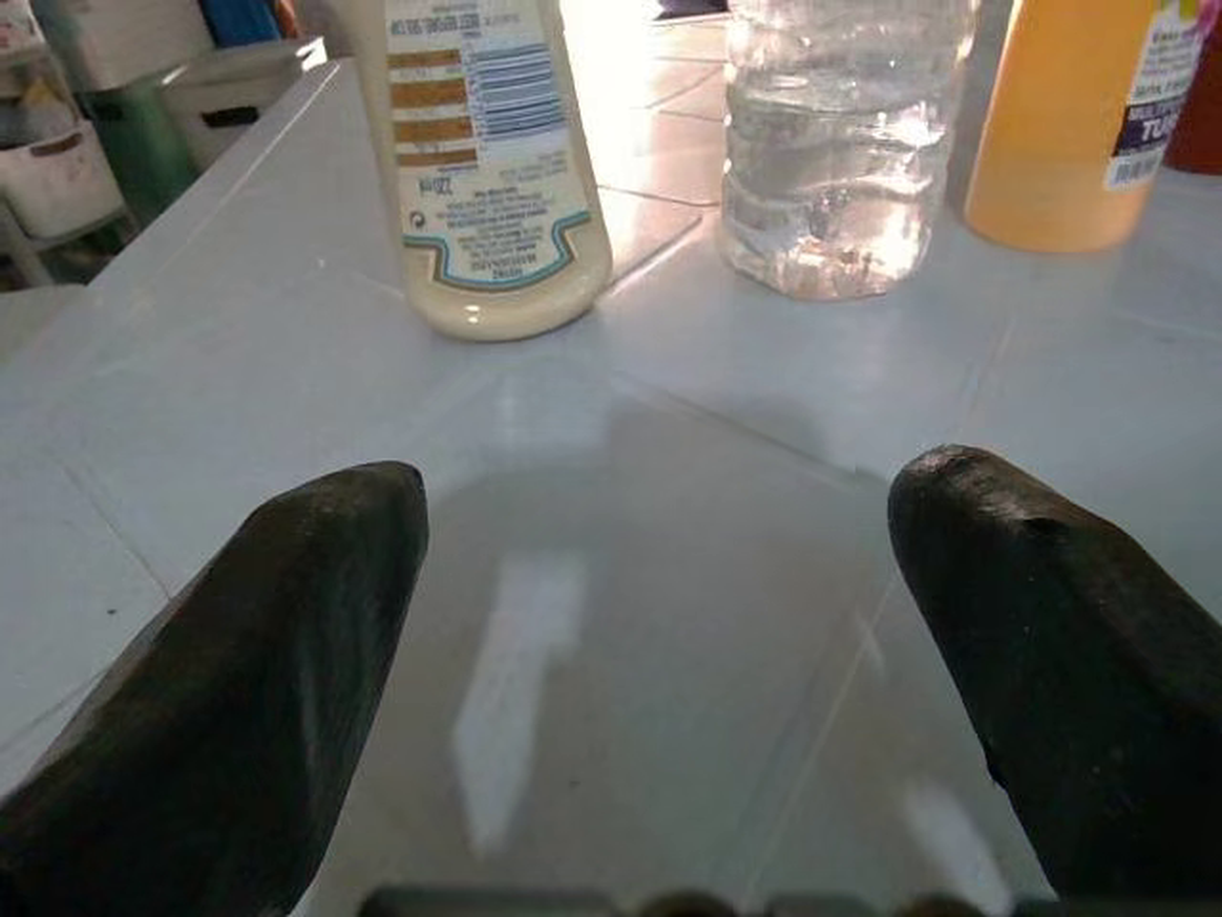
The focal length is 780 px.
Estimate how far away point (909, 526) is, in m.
0.101
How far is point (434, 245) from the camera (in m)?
0.186
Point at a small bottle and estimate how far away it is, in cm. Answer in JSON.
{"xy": [487, 155], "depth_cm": 17.6}
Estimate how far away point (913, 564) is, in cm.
10.0
